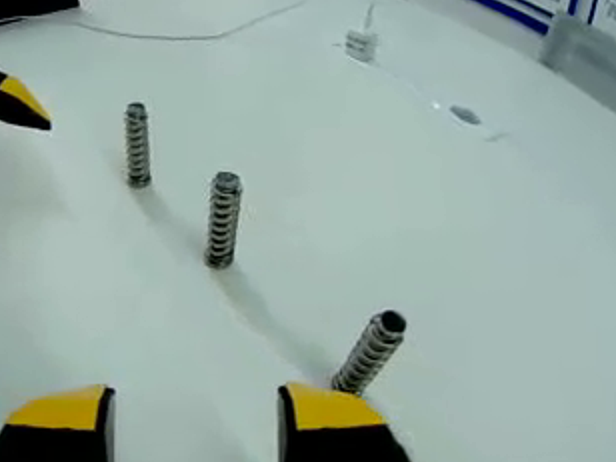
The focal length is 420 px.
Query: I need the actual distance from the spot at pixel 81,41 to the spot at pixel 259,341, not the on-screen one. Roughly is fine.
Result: Roughly 47 centimetres in a straight line.
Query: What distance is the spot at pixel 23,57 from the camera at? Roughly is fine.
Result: 39 centimetres or so.
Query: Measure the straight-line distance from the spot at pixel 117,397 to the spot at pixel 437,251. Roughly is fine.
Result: I get 22 centimetres.
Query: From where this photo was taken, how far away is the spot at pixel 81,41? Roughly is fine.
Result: Its depth is about 45 centimetres.
